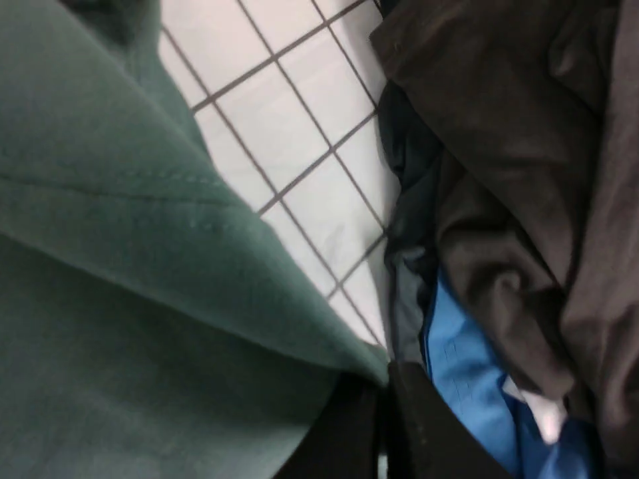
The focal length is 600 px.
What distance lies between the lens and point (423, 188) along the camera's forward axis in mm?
305

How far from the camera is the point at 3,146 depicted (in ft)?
0.460

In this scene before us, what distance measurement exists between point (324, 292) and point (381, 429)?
0.538 ft

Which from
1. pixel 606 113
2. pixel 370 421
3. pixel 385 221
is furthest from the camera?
pixel 385 221

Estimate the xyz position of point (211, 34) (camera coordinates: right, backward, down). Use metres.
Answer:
(-0.046, -0.263, -0.087)

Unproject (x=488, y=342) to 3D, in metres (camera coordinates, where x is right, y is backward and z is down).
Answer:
(0.086, -0.301, 0.053)

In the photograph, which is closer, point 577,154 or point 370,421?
point 370,421

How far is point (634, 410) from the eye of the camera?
0.273 metres

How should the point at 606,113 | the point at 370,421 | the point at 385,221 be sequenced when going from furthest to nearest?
the point at 385,221
the point at 606,113
the point at 370,421

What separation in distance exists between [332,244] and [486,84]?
106 mm

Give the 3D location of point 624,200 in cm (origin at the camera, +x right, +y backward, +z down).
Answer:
(12.1, -23.4, -1.6)

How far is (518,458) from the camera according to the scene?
0.987 ft

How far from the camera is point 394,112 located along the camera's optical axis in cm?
31.6

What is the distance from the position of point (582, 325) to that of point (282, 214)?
0.469 ft

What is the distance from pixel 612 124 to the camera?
23.2 cm

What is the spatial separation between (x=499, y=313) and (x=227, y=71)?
6.53 inches

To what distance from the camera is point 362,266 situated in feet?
0.931

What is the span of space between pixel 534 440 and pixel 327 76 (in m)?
0.211

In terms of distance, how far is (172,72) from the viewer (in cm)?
24.6

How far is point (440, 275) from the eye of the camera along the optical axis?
0.962 ft

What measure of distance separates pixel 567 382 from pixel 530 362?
2.1 cm

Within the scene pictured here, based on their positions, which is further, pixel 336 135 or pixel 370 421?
pixel 336 135
